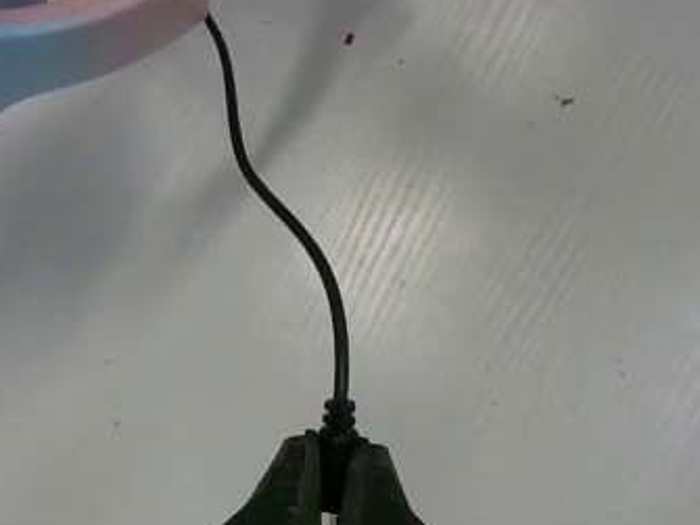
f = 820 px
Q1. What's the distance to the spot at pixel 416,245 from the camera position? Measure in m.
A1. 0.303

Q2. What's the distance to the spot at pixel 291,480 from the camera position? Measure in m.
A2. 0.117

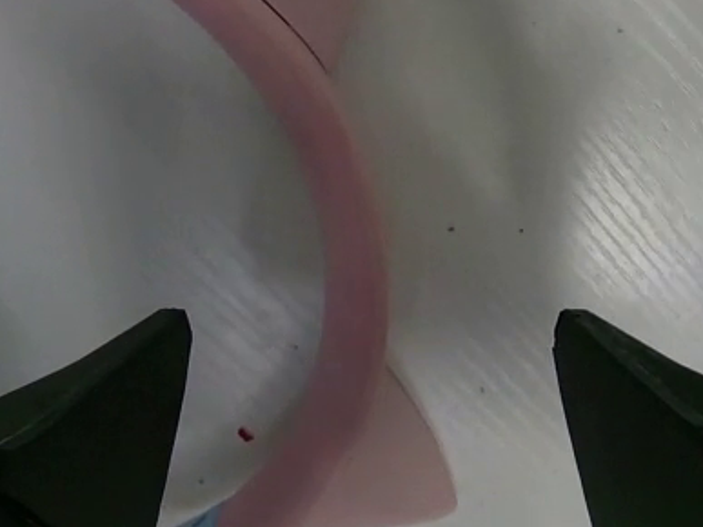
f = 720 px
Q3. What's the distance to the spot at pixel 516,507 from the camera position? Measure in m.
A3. 0.197

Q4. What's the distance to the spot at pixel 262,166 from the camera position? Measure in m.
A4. 0.171

